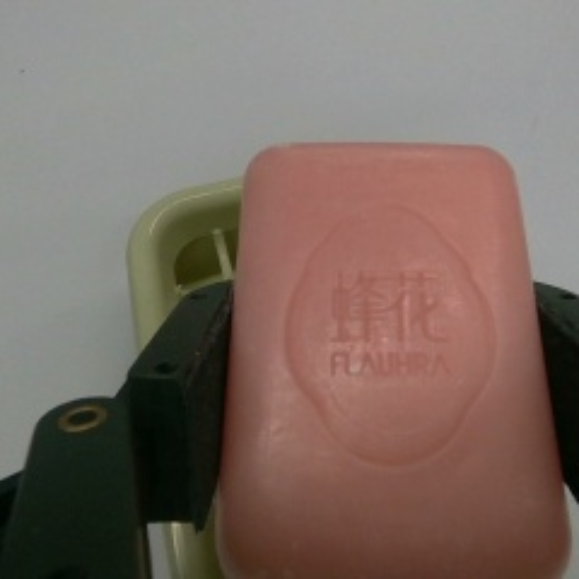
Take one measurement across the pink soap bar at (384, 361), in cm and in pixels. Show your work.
Actual span ≈ 4.8 cm
Opposite edges: (230, 361), (541, 361)
Span in the image = 541 − 230 = 311 px
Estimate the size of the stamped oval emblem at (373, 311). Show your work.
Actual span ≈ 3.5 cm
Opposite edges: (325, 239), (453, 429)
Span in the image = √((453 − 325)² + (429 − 239)²) = 229 px
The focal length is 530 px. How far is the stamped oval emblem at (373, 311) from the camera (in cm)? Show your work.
Distance = focal length × actual span ÷ span in the image = 530 × 3.5 ÷ 229 = 8.1 cm
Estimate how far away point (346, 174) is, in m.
0.089
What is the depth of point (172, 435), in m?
0.068
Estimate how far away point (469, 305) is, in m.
0.081
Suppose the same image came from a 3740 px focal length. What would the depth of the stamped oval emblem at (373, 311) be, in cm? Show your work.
Distance = focal length × actual span ÷ span in the image = 3740 × 3.5 ÷ 229 = 57.2 cm
